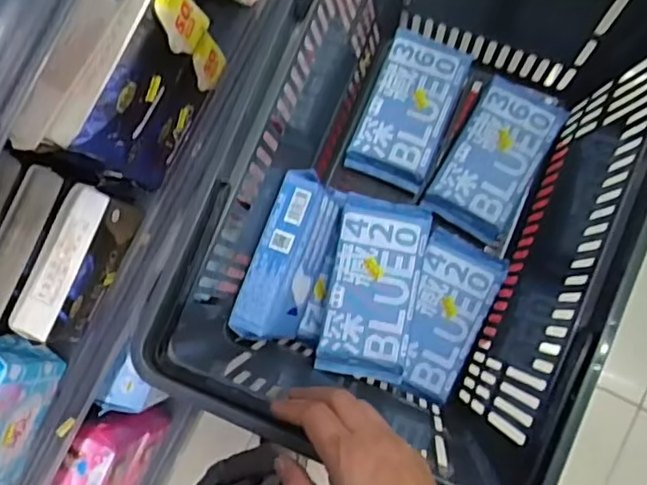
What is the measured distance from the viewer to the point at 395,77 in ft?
2.159

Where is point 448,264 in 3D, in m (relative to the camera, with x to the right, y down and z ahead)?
(0.131, 0.023, 0.632)

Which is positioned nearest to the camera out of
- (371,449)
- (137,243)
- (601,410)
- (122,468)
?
(371,449)

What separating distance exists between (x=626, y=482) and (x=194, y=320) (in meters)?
1.103

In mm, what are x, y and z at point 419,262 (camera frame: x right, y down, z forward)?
(94, 19, 596)

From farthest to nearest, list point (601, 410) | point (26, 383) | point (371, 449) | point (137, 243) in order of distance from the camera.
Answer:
point (601, 410) > point (137, 243) > point (26, 383) > point (371, 449)

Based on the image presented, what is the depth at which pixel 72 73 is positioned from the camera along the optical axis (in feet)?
1.553

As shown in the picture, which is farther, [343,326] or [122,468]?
[122,468]

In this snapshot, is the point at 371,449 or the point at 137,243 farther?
the point at 137,243

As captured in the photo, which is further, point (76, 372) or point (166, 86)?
point (76, 372)

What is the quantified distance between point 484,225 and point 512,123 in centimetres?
11.2

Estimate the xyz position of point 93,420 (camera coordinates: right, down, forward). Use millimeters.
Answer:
(-305, 236, 802)

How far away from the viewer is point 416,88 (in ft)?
2.162

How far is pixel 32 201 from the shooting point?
57.9 centimetres

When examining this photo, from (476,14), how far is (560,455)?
19.54 inches

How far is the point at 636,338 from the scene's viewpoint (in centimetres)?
122.3

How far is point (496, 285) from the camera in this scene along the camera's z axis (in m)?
0.630

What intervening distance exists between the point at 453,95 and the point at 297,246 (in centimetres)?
24.6

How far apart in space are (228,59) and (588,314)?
0.450 metres

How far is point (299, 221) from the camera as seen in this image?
0.565 m

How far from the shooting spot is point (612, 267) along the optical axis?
1.458 feet

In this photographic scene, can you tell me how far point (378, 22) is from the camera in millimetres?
649

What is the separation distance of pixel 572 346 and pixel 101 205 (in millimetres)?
424
